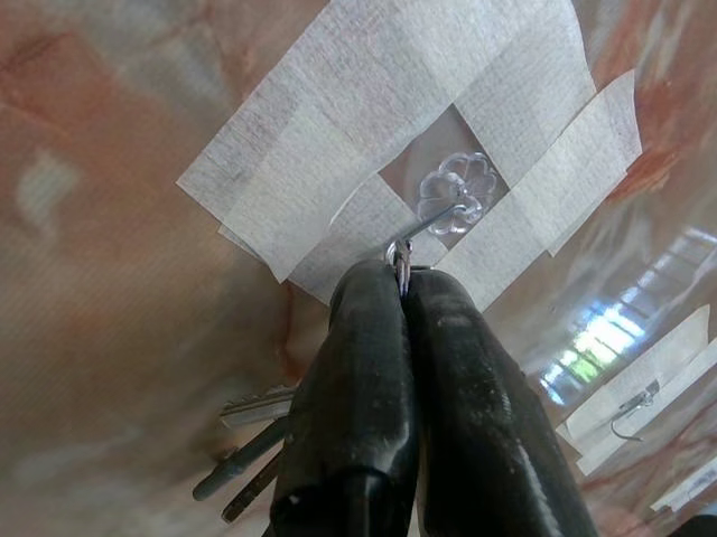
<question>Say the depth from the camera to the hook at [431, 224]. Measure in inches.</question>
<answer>4.8 inches from the camera.</answer>
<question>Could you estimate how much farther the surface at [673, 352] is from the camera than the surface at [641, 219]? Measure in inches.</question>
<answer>The gap is 2.7 inches.</answer>
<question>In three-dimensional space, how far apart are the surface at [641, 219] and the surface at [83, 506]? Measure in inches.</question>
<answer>approx 7.7 inches</answer>
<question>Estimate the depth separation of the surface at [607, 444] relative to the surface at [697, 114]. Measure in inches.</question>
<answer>It's 4.8 inches deeper.</answer>
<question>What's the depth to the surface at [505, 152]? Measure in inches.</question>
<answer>Around 4.6 inches.</answer>
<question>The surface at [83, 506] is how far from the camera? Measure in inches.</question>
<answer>It's roughly 4.9 inches from the lens.</answer>
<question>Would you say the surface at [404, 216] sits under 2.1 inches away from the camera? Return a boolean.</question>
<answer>false</answer>
